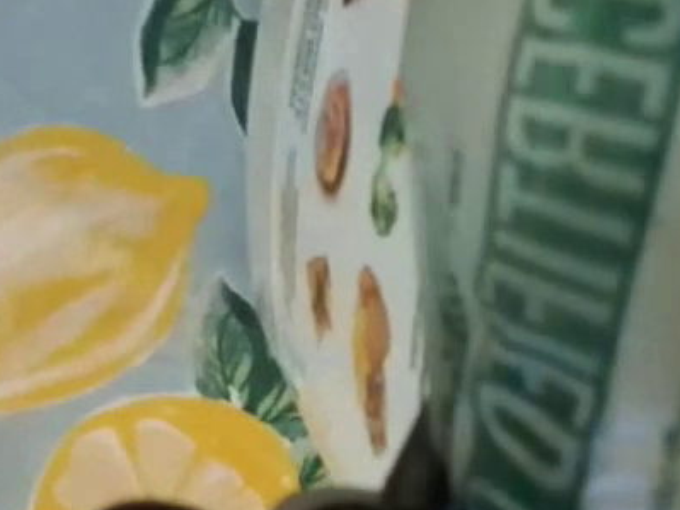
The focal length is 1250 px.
In this photo, does the point at <605, 302> lie less than 7in from the point the shot was taken from? Return a boolean.
true
Which is at a greater distance from the camera, the point at <253, 282> or the point at <518, 374>?
the point at <253, 282>
Work out how far the point at <605, 302> is from the point at <253, 282>.
9.0in
Give me the depth of the point at <522, 505>.
4.4in
How much distance separates the camera from the point at <225, 57>?
12.0in
Calculate the distance from the point at <225, 57> to the point at <287, 457>.
4.4in
How far from the point at <518, 374> is the point at <229, 12>?
8.3in
